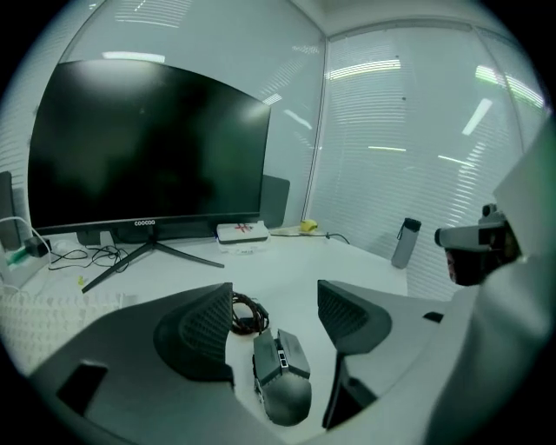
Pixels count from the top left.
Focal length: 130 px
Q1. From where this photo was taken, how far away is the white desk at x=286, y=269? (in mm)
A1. 354

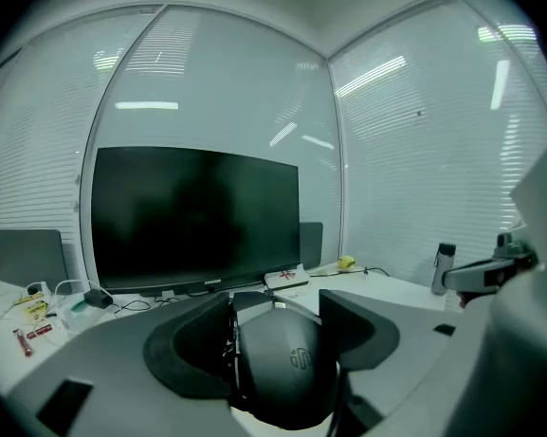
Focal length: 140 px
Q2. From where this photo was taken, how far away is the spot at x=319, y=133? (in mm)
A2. 764

